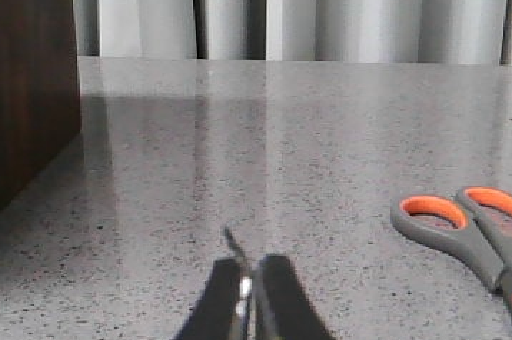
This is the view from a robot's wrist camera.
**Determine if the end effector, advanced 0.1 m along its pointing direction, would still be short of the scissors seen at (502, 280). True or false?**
true

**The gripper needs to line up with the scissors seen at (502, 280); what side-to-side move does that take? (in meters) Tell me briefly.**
Roughly 0.115 m right.

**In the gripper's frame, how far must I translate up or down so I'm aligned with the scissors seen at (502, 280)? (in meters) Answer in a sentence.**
Shift 0.114 m down.

